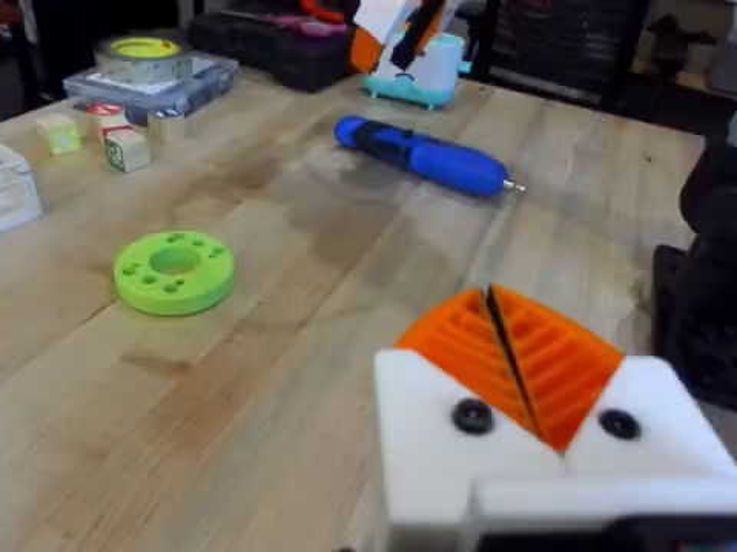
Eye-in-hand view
**For this image, determine the depth of the spot at (344, 181).**
Around 0.600 m.

**How far away does the spot at (541, 55) sit from the point where this was shot?**
Around 1.778 m.

**how far is it the spot at (261, 465) to the spot at (541, 55)**
Around 1.772 m.

**For this image, determine the depth of the spot at (518, 500).**
Around 0.084 m.

